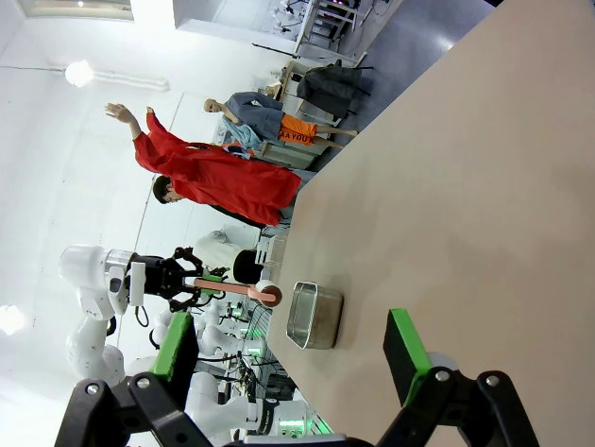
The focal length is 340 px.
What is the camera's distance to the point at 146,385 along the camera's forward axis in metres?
0.090

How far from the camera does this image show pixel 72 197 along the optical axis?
3.955 meters

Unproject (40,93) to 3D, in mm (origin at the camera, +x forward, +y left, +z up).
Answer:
(3804, 3842, 1968)

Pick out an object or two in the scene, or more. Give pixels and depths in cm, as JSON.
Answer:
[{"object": "bare tan tabletop", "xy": [466, 185], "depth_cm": 34.4}, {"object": "steel pan", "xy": [314, 317], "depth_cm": 57.6}, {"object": "pink-handled roller", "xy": [259, 292], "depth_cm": 64.3}]

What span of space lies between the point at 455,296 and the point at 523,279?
0.298ft

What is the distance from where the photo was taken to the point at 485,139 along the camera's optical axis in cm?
32.3

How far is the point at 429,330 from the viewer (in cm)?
34.7

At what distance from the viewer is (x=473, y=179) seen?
1.092 ft

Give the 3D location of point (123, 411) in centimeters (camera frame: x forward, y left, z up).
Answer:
(8.5, 5.4, -5.8)

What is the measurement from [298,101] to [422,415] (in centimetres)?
393.9

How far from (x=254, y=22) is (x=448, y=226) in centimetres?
426.5

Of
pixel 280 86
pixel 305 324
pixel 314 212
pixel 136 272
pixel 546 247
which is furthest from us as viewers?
pixel 280 86

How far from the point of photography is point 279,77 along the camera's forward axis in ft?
13.107

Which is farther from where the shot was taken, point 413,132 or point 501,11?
point 413,132

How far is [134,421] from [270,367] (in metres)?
2.127

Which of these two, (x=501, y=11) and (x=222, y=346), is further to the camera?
(x=222, y=346)

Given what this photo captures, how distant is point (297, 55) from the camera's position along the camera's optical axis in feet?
11.841

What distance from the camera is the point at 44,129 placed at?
3842mm
